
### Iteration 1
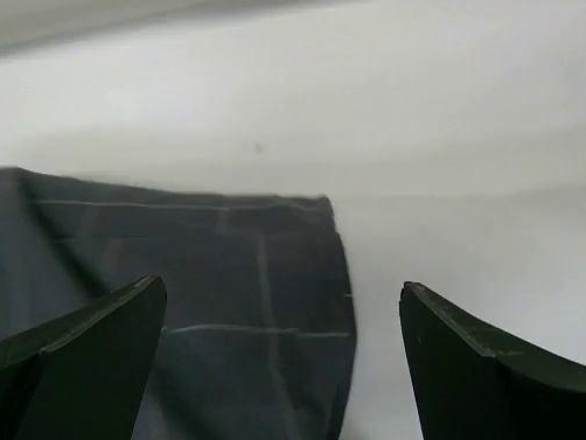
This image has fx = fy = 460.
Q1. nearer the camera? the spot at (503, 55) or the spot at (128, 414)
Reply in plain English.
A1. The spot at (128, 414) is closer.


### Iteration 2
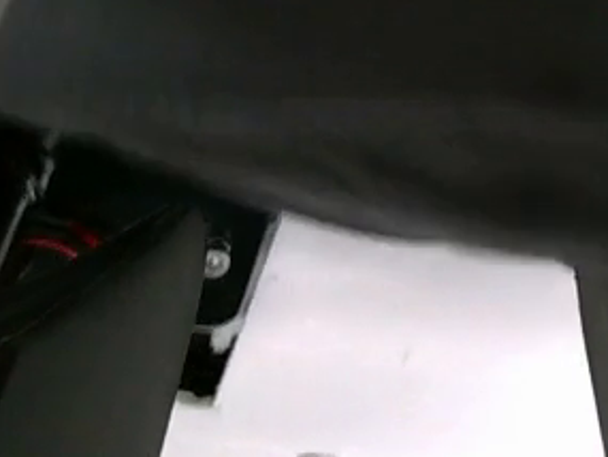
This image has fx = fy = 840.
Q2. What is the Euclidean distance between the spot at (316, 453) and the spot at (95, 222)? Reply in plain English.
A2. Looks like 131 mm.

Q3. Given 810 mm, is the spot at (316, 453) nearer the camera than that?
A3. yes

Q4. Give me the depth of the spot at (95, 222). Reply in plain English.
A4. It's roughly 269 mm from the lens.


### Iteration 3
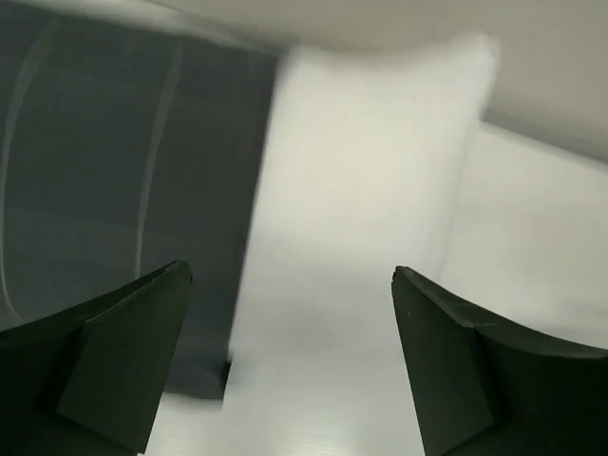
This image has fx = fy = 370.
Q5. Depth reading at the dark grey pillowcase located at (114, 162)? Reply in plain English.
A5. Estimated at 426 mm.

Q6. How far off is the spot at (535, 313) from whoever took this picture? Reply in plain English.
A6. The depth is 562 mm.


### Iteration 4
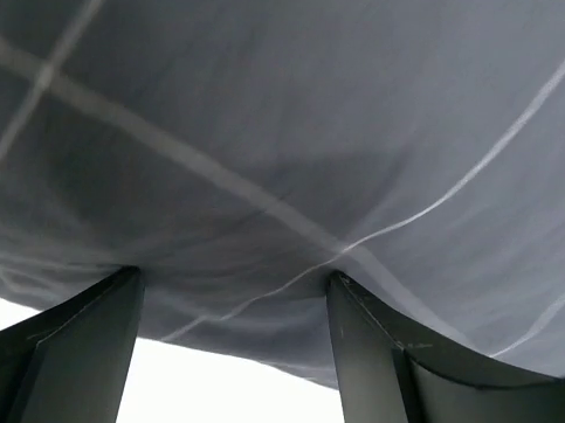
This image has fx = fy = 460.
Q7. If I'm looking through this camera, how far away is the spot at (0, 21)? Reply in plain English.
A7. I'd say 94 mm.

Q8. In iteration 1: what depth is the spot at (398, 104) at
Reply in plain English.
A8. The depth is 481 mm.

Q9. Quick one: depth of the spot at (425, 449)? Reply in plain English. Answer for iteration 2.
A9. I'd estimate 342 mm.

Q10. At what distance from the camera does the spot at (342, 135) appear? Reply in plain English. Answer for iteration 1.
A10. 472 mm, roughly.

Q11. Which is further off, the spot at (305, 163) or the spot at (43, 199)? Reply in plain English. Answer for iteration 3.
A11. The spot at (305, 163) lies farther out.

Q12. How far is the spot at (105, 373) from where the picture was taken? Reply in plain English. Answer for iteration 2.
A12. Roughly 114 mm.

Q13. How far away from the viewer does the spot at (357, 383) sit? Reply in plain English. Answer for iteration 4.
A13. Depth: 108 mm.

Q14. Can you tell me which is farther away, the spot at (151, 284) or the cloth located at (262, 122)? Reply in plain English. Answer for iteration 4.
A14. Farther: the spot at (151, 284)

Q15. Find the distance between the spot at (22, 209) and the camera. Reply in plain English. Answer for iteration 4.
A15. Close to 122 mm.

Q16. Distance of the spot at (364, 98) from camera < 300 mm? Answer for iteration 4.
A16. yes

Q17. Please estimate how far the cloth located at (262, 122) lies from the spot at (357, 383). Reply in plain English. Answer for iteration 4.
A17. Approximately 67 mm.

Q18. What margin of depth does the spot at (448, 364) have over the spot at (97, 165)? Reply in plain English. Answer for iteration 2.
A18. Just about 55 mm.

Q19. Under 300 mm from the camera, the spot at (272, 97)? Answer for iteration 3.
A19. no

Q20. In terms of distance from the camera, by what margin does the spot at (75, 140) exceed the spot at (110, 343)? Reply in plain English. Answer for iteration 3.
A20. The spot at (75, 140) is 328 mm farther back.

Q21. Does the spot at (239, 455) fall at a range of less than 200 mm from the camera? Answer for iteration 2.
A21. no

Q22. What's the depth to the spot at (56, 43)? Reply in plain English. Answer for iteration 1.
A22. Somewhere near 480 mm.

